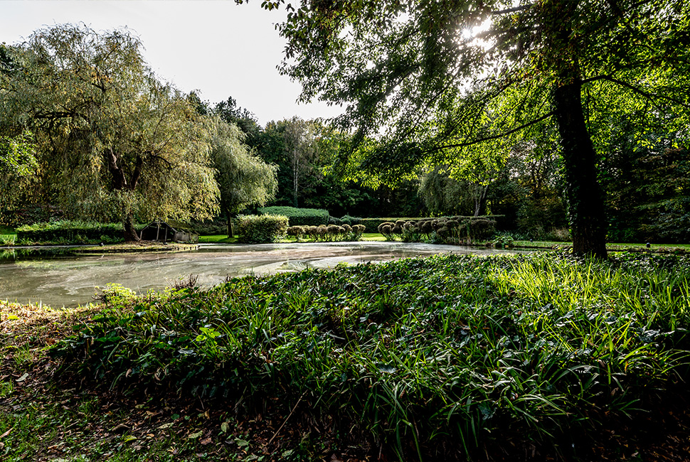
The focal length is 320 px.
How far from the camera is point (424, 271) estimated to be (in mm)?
4516

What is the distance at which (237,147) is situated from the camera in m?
21.6

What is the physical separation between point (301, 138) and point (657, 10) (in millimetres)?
36476

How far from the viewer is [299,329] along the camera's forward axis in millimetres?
2664

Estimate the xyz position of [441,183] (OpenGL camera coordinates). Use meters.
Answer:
(7.48, 3.67, -24.53)

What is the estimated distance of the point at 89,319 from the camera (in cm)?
339

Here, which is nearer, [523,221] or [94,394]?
[94,394]

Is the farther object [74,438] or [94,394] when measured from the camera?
[94,394]

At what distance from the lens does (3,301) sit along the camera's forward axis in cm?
456

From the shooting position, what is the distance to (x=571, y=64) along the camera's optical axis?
4000 millimetres

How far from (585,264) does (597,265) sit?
1.20 ft

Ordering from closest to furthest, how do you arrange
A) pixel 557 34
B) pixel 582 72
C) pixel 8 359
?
pixel 8 359, pixel 557 34, pixel 582 72

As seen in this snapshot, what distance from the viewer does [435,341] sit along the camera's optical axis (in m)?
2.28

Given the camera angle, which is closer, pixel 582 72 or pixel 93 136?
pixel 582 72

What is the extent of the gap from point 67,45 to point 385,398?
18093mm

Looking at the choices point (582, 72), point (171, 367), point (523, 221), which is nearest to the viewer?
point (171, 367)

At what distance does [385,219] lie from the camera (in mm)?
29188

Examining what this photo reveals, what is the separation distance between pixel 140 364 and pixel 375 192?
136 ft

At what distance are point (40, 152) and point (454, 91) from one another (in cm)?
1518

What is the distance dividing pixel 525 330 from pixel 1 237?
2487 centimetres

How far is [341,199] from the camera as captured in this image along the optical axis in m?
40.5

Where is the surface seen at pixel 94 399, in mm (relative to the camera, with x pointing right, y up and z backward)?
(-1816, -1227, -2295)

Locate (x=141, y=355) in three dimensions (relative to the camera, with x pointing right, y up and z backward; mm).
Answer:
(-1608, -980, -2494)
